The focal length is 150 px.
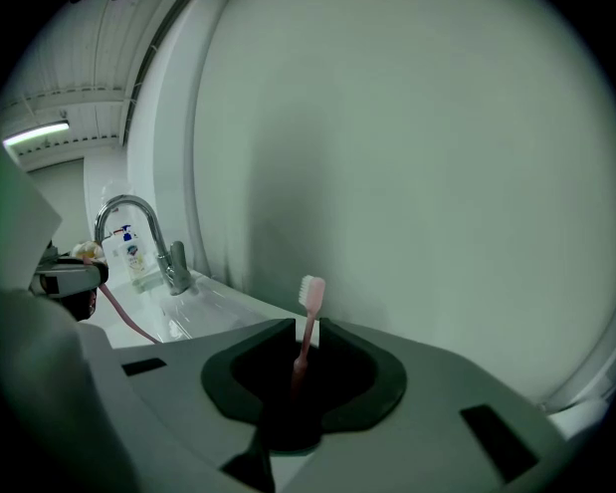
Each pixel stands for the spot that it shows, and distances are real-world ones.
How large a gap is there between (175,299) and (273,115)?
49.8 centimetres

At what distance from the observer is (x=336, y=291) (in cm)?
31.6

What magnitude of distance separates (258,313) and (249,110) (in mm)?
471

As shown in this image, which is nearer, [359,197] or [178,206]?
[359,197]

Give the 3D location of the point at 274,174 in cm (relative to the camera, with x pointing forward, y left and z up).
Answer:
(30.7, 7.4, 15.8)

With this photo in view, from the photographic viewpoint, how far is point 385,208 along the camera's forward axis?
0.750 ft

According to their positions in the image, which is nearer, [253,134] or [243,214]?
[253,134]

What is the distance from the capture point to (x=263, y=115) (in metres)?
0.28

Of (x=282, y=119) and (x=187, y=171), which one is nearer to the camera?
(x=282, y=119)

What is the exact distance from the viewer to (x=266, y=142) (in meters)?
0.29

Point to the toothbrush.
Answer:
(309, 306)

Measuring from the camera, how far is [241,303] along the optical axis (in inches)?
10.55

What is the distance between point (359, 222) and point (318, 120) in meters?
0.21

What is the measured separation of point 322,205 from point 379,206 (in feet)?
0.34

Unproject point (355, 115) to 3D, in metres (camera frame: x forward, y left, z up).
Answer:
(0.201, -0.082, 0.225)

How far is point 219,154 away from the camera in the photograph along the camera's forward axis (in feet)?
1.23

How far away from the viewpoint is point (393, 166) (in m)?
0.20

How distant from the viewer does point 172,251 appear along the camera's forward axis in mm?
248
